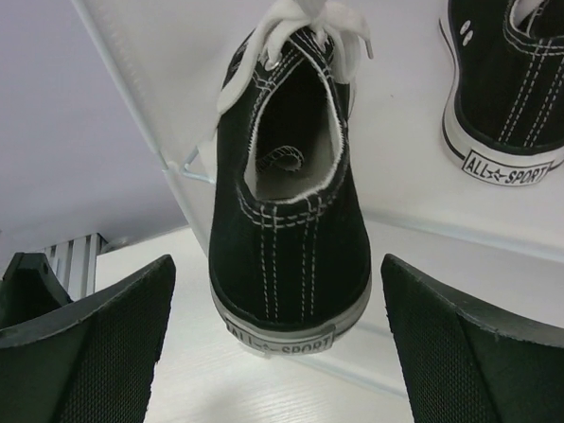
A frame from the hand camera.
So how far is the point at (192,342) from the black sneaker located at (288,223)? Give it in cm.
Roughly 44.0 centimeters.
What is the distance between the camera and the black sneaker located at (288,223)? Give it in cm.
Roughly 9.3 centimeters.
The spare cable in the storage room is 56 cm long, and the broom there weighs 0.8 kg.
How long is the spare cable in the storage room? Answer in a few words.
56 cm
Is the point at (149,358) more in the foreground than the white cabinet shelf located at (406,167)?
Yes.
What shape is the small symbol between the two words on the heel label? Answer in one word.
Star
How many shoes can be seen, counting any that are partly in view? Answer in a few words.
Two shoes
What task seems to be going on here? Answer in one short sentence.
A gripper is picking up a shoe from a shelf or placing it there.
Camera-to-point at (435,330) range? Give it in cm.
Roughly 9.8 centimeters.
